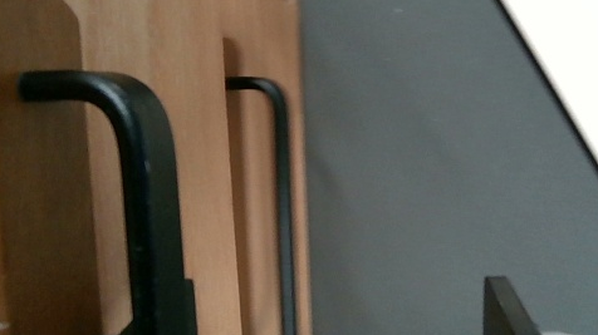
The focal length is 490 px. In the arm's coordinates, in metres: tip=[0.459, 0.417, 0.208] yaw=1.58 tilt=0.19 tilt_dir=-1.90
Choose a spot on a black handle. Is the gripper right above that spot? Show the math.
Black handle: at (130, 106)
Where the gripper would land: (408, 168)
Gap right in the image ≈ -0.034 m
Gap up in the image ≈ 0.060 m
Image right, in the arm's axes = (cos(yaw), sin(yaw)) = (cos(1.58), sin(1.58)) = (-0.009, 1.000)
Image up, in the arm's axes = (-sin(yaw), cos(yaw)) = (-1.000, -0.009)
Move = gap right * image right + gap up * image up = -0.034 * (-0.009, 1.000) + 0.060 * (-1.000, -0.009) = (-0.060, -0.035) m
Target = tip + move = (0.459, 0.417) + (-0.060, -0.035) = (0.399, 0.382) m
Distance to move = sqrt((-0.060)^2 + (-0.035)^2) = 0.069 m
Lined up (within 0.02 m)? 0.069 >= 0.02, so no
